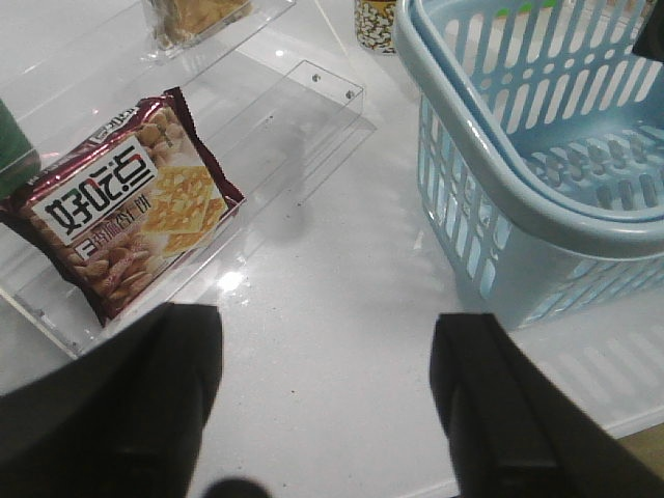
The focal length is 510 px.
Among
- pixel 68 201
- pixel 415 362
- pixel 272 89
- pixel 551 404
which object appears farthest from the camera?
pixel 272 89

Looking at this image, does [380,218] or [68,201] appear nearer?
[68,201]

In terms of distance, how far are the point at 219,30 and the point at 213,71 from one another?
0.15 meters

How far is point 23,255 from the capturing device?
0.44 m

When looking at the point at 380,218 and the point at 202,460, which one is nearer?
the point at 202,460

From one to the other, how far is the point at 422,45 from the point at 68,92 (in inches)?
16.89

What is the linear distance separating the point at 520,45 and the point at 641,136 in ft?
0.56

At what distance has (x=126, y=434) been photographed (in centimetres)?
7.7

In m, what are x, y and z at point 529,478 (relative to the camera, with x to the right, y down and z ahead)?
(0.027, 0.035, 0.072)

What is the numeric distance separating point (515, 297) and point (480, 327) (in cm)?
25.0

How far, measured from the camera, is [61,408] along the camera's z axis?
0.236 feet

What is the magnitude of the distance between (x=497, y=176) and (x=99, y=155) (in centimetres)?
25.1

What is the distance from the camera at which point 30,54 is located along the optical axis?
600mm

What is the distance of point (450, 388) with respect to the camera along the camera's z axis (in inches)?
3.87

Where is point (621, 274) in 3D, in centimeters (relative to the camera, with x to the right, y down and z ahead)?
(19.8, 3.3, 35.2)

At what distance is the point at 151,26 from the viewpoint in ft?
1.40

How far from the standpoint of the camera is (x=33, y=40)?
2.014 feet

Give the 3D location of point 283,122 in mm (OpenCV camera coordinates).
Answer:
(-51, -106, 525)

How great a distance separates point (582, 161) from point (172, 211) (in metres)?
0.37

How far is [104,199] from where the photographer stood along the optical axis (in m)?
0.34

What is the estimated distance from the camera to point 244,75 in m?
0.57

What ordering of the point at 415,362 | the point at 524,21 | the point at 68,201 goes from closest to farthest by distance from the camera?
the point at 68,201
the point at 415,362
the point at 524,21

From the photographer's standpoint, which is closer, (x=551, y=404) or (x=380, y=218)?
(x=551, y=404)
